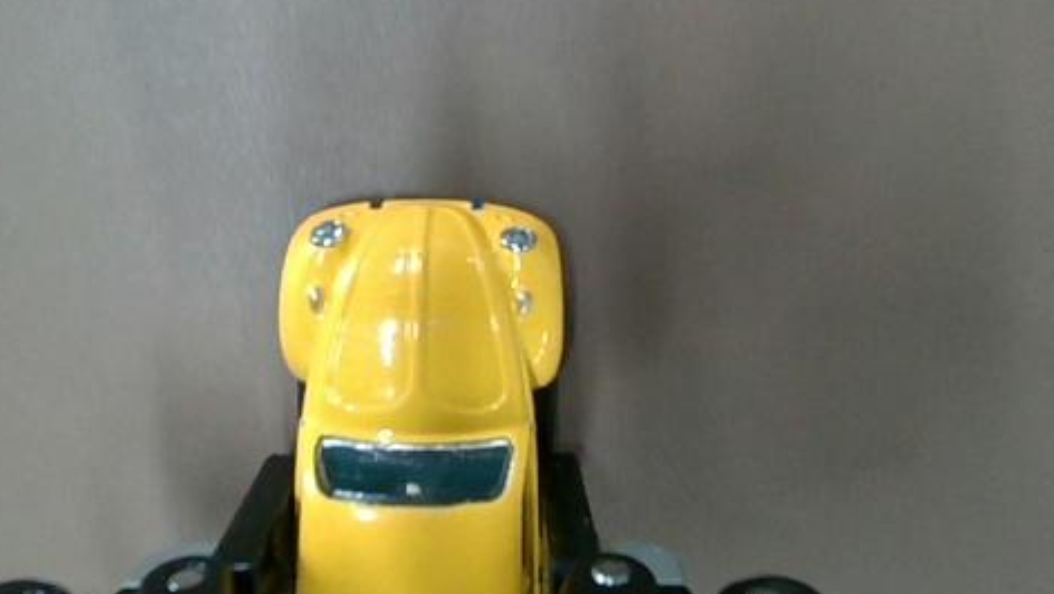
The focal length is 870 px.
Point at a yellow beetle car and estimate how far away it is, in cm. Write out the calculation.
Pixel: (418, 307)
Opposite edges: (298, 448), (534, 448)
Size in the image = 534 - 298 = 236 px
True size ≈ 3.6 cm
Depth = focal length · true size / size in the image = 870 · 3.6 / 236 = 13.3 cm
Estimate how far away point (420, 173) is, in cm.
15.3
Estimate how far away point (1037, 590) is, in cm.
15.7
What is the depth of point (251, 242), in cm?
15.3
